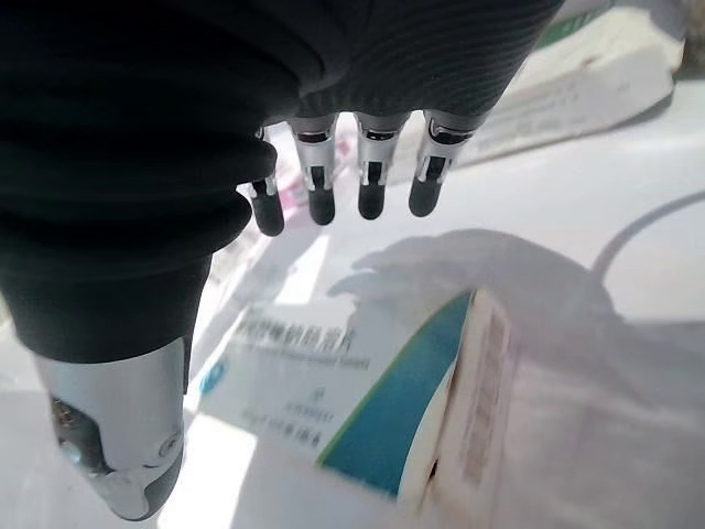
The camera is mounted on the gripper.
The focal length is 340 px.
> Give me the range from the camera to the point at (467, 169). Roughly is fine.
22 centimetres
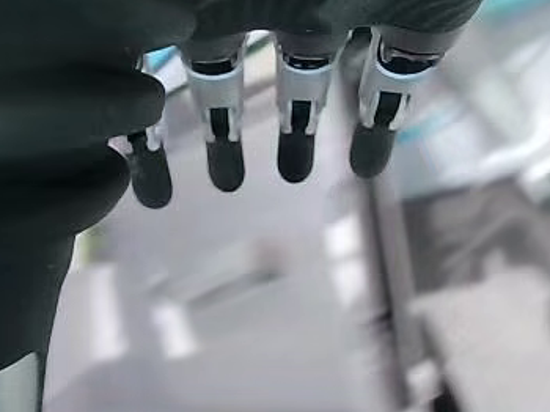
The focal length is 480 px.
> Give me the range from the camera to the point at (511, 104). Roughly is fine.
56 centimetres
